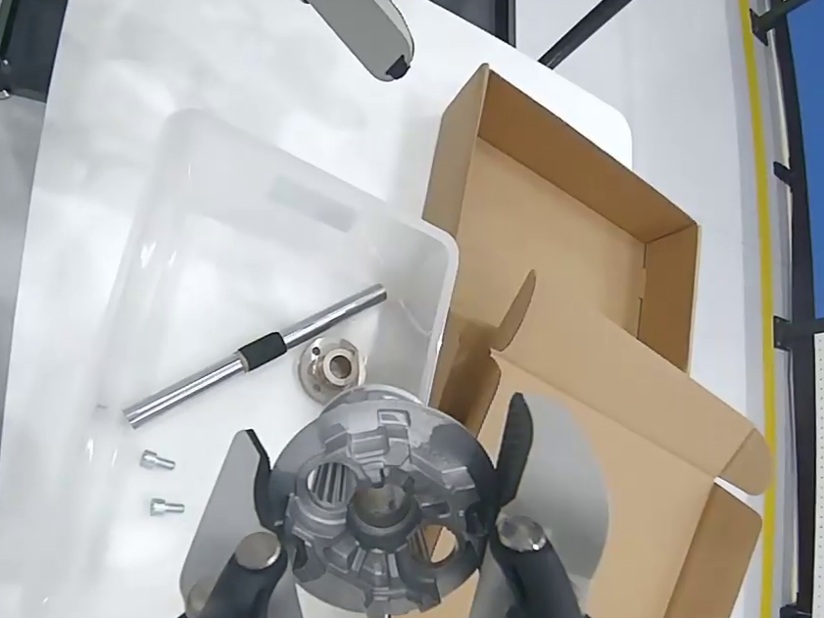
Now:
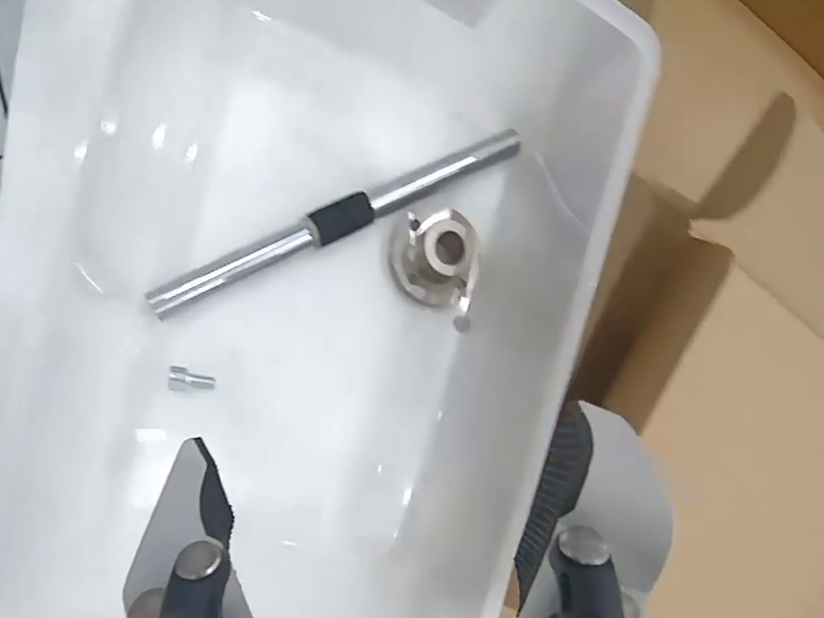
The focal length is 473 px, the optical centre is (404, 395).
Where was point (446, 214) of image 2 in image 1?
[337, 343]
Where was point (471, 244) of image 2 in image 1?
[356, 362]
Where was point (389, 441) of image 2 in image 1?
hidden
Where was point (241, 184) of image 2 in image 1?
[190, 329]
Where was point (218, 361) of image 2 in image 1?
[176, 453]
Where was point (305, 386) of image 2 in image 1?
hidden
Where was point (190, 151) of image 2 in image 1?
[153, 310]
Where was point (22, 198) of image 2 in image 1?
[30, 349]
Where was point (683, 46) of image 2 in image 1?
[502, 212]
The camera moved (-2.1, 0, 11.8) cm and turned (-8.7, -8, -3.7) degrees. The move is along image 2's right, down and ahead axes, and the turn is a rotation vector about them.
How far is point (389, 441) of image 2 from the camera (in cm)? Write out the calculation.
In image 1: hidden, so can't triangulate
Estimated depth ≈ 30.0 cm
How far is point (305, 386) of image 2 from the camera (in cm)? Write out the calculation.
In image 1: hidden, so can't triangulate
Estimated depth ≈ 28.2 cm
